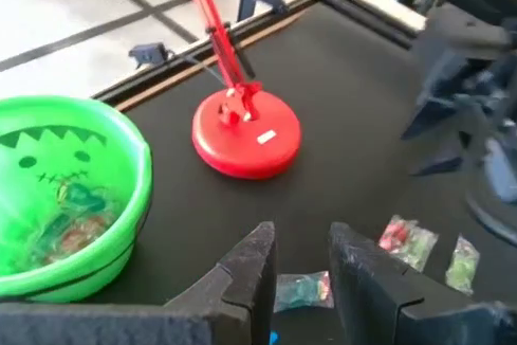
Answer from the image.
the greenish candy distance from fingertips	27.4 cm
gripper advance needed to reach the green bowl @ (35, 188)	21.2 cm
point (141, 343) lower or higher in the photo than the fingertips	lower
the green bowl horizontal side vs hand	left
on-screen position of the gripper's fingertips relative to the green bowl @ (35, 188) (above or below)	below
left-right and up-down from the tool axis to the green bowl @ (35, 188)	24.6 cm left and 6.6 cm down
